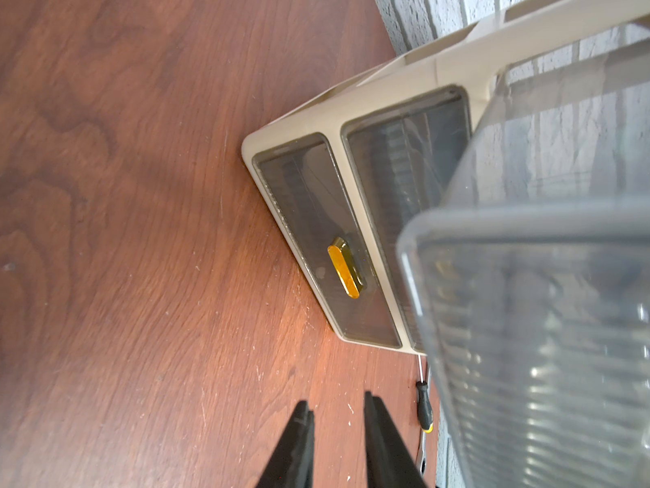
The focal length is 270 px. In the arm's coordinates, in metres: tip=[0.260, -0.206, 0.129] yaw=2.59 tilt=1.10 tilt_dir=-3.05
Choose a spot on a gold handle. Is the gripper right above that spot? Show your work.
Gold handle: at (341, 255)
Going straight down, the gripper lands at: (170, 356)
Offset right in the image ≈ 0.081 m
Offset up in the image ≈ 0.057 m
Image right, in the arm's axes = (cos(yaw), sin(yaw)) = (cos(2.59), sin(2.59)) = (-0.852, 0.524)
Image up, in the arm's axes = (-sin(yaw), cos(yaw)) = (-0.524, -0.852)
Move = offset right × image right + offset up × image up = 0.081 × (-0.852, 0.524) + 0.057 × (-0.524, -0.852) = (-0.099, -0.006) m
Goal = tip + move = (0.260, -0.206) + (-0.099, -0.006) = (0.161, -0.212) m
Length of the move = √((-0.099)² + (-0.006)²) = 0.099 m
Lined up (within 0.02 m)? 0.099 ≥ 0.02, so no
